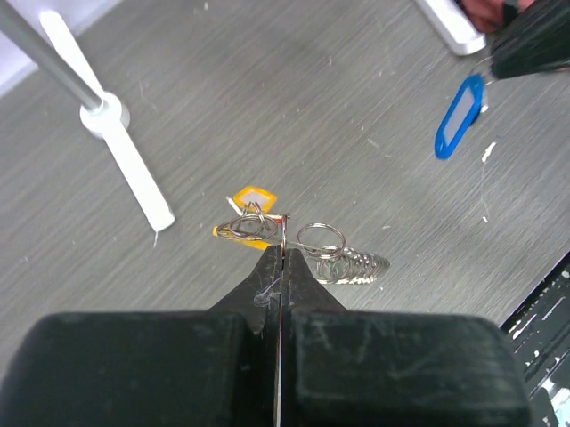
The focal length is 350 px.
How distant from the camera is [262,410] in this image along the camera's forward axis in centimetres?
6.7

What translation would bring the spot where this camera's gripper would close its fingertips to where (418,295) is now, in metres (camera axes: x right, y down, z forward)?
(0.164, 0.081, 0.272)

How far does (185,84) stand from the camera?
0.497 meters

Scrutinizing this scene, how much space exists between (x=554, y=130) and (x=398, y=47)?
0.770 ft

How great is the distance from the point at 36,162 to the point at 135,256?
204 mm

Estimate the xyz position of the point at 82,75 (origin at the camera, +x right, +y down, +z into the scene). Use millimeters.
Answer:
(-283, -196, 482)

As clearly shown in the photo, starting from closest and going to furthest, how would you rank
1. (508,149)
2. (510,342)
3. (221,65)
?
(510,342) → (508,149) → (221,65)

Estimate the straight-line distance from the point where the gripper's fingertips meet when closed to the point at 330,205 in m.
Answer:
0.308

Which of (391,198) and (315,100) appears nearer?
(391,198)

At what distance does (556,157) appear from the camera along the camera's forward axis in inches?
17.62

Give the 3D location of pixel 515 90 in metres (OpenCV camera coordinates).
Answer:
(0.313, -0.170, 0.469)

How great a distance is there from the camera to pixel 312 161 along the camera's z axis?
0.464m

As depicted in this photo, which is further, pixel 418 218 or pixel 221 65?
pixel 221 65

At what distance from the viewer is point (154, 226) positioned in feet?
1.413

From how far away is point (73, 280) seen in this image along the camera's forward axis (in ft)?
1.467

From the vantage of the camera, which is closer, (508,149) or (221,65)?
(508,149)

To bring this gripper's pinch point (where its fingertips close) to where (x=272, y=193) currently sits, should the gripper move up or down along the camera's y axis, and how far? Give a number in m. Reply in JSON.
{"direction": "up", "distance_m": 0.045}

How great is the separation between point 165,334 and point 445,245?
451 millimetres

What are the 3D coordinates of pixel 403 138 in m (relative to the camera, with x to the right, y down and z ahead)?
(0.157, -0.102, 0.464)

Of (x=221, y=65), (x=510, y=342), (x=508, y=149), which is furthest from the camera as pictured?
(x=221, y=65)

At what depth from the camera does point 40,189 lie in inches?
18.72

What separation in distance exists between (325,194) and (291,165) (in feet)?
0.194

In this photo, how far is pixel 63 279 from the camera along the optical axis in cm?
44.8

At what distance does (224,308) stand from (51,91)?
1.879 ft

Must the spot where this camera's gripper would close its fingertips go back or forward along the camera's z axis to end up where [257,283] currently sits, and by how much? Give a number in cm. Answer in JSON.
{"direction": "back", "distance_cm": 4.8}

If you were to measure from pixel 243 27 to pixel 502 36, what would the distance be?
447 mm

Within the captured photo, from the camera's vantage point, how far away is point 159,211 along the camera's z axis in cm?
43.6
